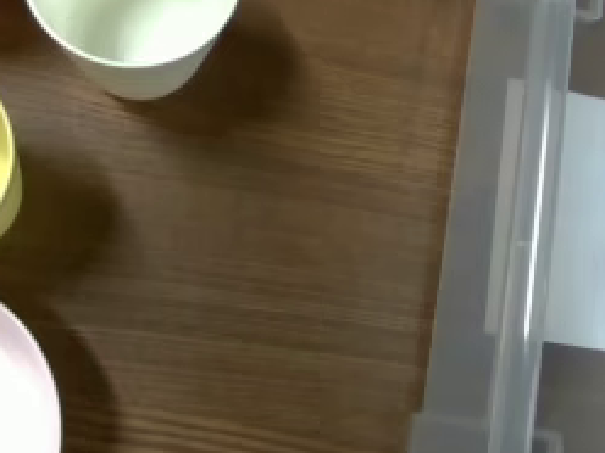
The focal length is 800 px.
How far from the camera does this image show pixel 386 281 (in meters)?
0.365

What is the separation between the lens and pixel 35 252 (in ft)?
1.124

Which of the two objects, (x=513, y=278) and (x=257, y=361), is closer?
(x=513, y=278)

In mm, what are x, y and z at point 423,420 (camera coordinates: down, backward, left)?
(83, -352, -53)

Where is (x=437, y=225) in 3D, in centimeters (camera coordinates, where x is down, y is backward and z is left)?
(-0.1, -37.2, -6.3)

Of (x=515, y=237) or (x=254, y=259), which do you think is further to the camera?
(x=254, y=259)

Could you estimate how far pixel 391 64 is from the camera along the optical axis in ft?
1.239

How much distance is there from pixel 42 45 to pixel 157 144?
69 millimetres

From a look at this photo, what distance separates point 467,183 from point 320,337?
0.095 meters

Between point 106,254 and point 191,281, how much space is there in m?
0.038

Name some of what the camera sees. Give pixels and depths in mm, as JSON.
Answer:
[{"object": "wooden table", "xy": [269, 312], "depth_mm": 355}]

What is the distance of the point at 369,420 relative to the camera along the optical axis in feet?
1.171

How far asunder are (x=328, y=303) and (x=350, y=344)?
0.068 feet

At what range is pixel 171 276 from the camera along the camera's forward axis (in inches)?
13.78

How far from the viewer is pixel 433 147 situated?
37.6 cm

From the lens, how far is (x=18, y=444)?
0.329 m

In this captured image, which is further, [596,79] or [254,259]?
[596,79]

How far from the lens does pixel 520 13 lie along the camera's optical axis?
0.285 m
